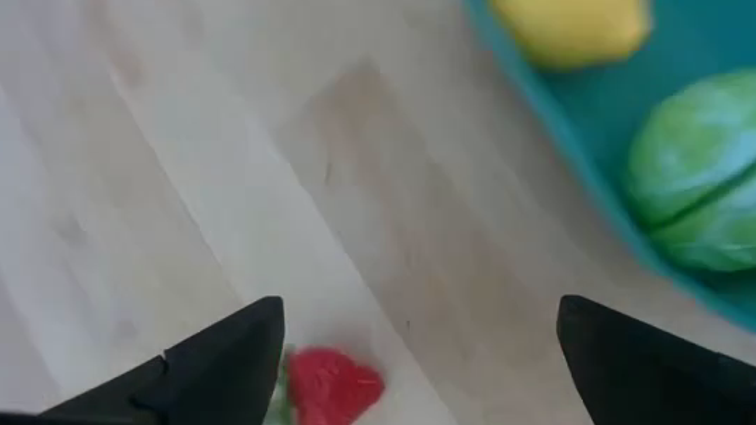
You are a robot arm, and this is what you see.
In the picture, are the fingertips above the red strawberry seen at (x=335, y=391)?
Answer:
yes
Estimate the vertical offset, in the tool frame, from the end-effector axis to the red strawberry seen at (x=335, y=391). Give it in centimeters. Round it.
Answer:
down: 4
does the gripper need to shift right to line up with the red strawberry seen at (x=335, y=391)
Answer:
no
